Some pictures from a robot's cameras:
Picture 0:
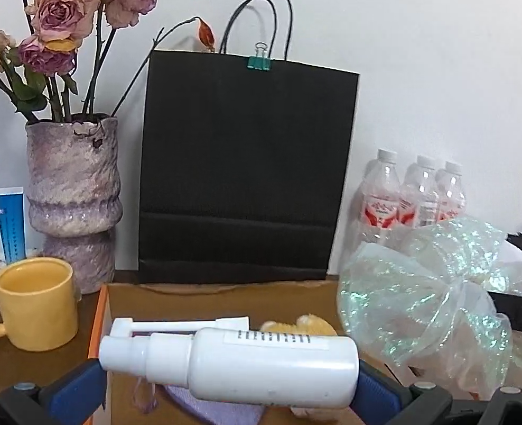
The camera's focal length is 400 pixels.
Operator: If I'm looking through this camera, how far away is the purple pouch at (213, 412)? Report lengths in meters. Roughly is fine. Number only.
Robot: 0.31
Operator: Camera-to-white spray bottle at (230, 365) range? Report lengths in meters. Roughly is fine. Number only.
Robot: 0.12
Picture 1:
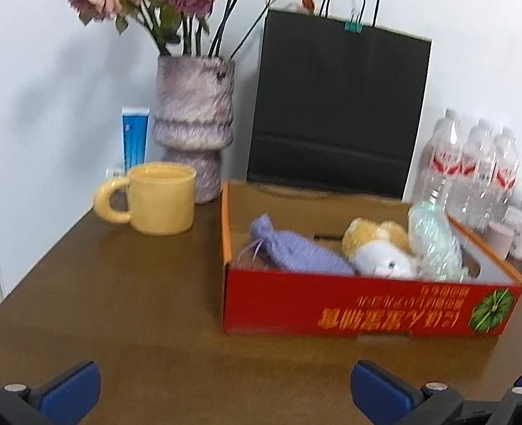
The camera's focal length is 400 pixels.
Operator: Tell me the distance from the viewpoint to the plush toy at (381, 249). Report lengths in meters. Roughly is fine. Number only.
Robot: 0.44
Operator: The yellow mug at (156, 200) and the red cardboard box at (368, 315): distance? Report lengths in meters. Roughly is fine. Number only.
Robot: 0.30
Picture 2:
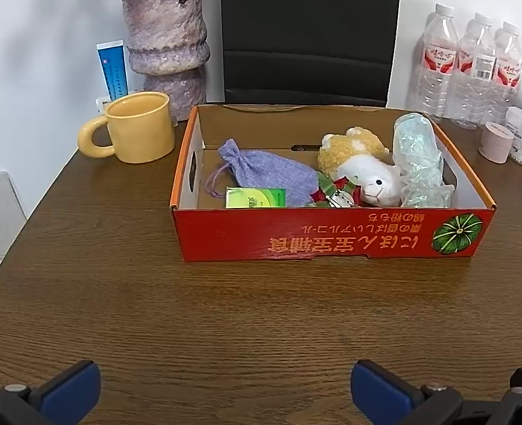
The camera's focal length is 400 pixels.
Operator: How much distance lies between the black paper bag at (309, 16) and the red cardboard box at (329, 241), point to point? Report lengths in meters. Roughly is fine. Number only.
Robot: 0.34
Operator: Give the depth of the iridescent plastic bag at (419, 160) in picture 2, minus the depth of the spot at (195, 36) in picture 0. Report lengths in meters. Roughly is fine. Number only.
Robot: -0.12
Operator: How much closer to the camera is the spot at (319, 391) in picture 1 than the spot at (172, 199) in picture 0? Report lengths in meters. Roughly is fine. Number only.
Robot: 0.19
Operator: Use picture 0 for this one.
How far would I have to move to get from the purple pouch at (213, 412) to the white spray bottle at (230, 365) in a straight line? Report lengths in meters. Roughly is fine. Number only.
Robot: 0.23
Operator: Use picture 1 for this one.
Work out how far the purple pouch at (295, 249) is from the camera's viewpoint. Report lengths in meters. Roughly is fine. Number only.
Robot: 0.47
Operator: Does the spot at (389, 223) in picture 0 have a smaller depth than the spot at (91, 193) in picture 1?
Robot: yes
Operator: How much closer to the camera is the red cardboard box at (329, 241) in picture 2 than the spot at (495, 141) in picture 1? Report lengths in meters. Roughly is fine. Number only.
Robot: 0.32
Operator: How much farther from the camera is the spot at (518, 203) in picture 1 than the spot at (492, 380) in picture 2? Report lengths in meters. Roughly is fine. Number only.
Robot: 0.40
